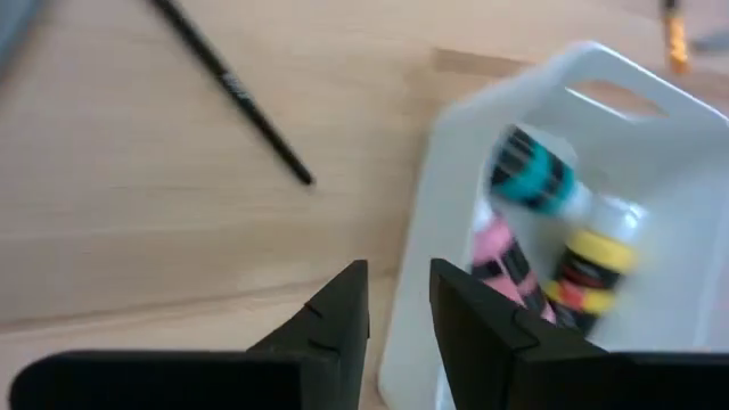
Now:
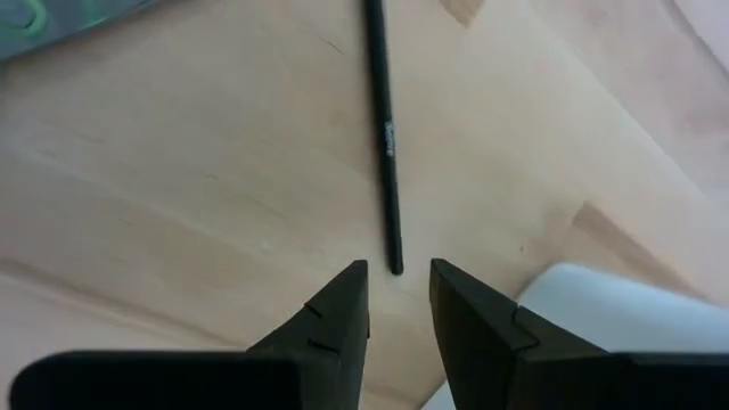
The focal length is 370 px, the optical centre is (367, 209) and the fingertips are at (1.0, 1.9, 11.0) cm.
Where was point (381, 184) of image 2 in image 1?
[245, 111]
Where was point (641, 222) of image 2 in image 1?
[496, 40]
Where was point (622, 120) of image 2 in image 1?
out of view
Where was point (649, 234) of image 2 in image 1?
[509, 45]
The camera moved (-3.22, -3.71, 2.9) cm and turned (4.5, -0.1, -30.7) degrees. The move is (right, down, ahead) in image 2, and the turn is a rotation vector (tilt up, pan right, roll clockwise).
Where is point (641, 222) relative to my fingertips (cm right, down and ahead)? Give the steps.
Match in image 1: (496, 40)
Lens distortion: small
Without the rotation = (496, 40) rotated by (-4.5, 0.1, 30.7) degrees = (553, 159)
Shift in x = 553 − 641 = -88 px
Pixels from centre = 553 − 367 = 186 px
Depth = (focal length × move right − pixels from centre × move ahead) ÷ shift = (370 × (-3.22) − 186 × 2.9) ÷ (-88) = (-1191.4 − 539.4) ÷ (-88) = -1730.8 ÷ (-88) = 19.7 cm
Right of the camera ≈ 14.8 cm
Down from the camera ≈ 0.7 cm
From the fingertips = (right, down, depth) − fingertips = (14.8, 0.7, 19.7) − (1.0, 1.9, 11.0) = (13.8, -1.2, 8.7) cm
Is that point where the fingertips would close? no
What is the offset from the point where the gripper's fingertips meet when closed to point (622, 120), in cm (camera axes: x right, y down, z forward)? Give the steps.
Match in image 1: out of view, so can't triangulate
Depth ≈ 16.8 cm
Right of the camera = (x − centre x) × depth ÷ focal length = (622 − 367) × 16.8 ÷ 370 = 11.6 cm
Down from the camera = (y − centre y) × depth ÷ focal length = (120 − 209) × 16.8 ÷ 370 = -4.0 cm
From the fingertips = (right, down, depth) − fingertips = (11.6, -4.0, 16.8) − (1.0, 1.9, 11.0) = (10.6, -5.9, 5.8) cm
Is that point where the fingertips would close? no
